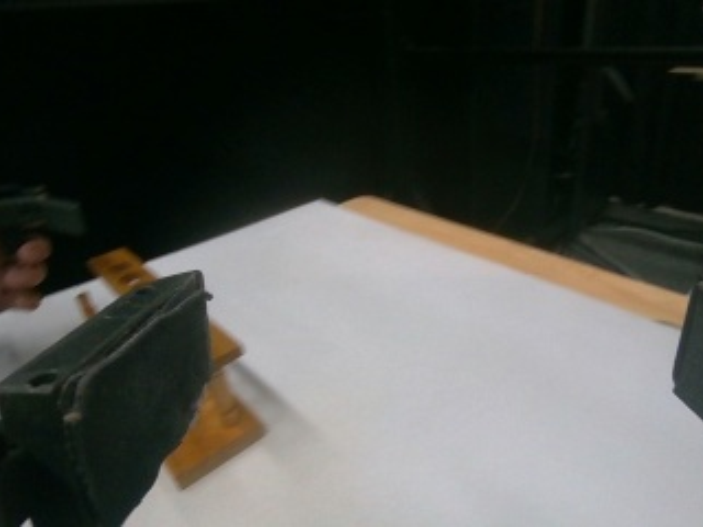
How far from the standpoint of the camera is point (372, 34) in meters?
1.612

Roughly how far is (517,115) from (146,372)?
1610mm

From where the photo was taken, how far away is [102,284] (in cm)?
62.8

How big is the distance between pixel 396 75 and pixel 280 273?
4.138 ft

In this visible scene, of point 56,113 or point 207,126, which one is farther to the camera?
point 207,126

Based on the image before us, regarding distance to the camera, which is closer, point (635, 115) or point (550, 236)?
point (550, 236)

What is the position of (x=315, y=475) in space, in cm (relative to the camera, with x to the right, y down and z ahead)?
(-2.4, 14.6, 33.2)

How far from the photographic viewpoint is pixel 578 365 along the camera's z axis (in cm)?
39.1

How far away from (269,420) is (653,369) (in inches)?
12.47

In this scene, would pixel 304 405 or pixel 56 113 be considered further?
pixel 56 113

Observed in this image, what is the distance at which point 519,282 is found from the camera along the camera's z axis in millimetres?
519

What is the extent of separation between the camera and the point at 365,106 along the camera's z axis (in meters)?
1.722

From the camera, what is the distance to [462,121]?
5.361ft

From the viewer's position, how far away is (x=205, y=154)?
54.64 inches

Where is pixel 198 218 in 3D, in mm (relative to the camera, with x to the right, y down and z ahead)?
(-440, -131, 1430)

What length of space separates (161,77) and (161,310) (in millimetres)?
1336

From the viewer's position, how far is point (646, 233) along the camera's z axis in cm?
188.1
